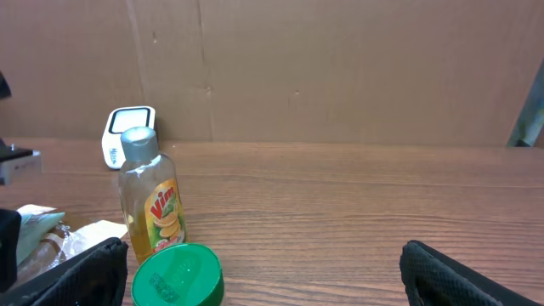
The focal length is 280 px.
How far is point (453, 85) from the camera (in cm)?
55.1
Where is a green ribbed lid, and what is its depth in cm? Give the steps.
Pixel: (178, 277)
Endpoints: (135, 274), (222, 274)
Size in pixels = 222 - 135 = 87 px
Physical size ~ 6.6 cm
Distance from the camera = focal length * physical size / size in pixels = 280 * 6.6 / 87 = 21.2 cm
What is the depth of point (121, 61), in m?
0.586
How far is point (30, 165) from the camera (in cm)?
27.5
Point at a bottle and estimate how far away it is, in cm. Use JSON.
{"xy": [148, 182], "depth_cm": 26.2}
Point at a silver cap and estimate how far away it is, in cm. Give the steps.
Pixel: (138, 137)
Endpoints: (137, 126), (142, 161)
Size in pixels = sqrt((142 - 137)**2 + (161 - 126)**2) = 35 px
Physical size ~ 3.3 cm
Distance from the camera = focal length * physical size / size in pixels = 280 * 3.3 / 35 = 26.4 cm
